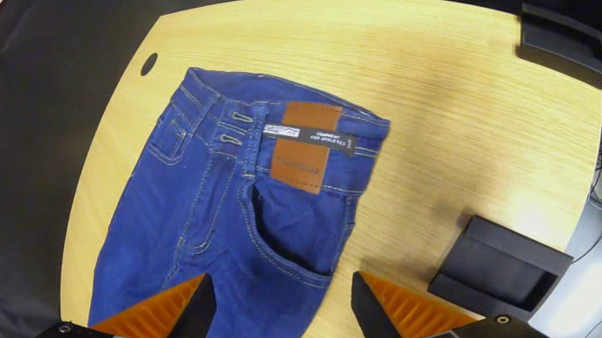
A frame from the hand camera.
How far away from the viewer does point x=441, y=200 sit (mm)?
151 mm
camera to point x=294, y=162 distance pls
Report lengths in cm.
16.2 cm
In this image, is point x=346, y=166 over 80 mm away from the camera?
yes
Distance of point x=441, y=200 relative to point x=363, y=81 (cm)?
11.4 cm
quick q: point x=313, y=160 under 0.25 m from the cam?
yes
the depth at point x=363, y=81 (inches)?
7.8 in
